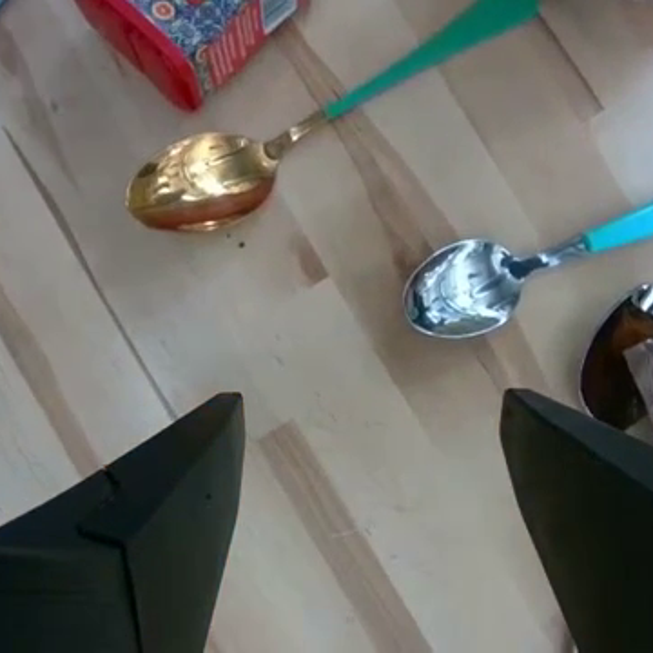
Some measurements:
Prompt: If a robot that mixes up left and right were told to grab the one on the left in this view, which of the metal spoon at (463,291) or the gold spoon at (205,182) would it grab?
Response: the metal spoon

Prompt: If this image were a map with north pointing down, which of the gold spoon at (205,182) or the metal spoon at (463,291) would lie further north?
Response: the metal spoon

Prompt: If the gripper were directly over the gold spoon at (205,182) but should be over the metal spoon at (463,291), which way should it shift to correct the error, left or right?
Response: right

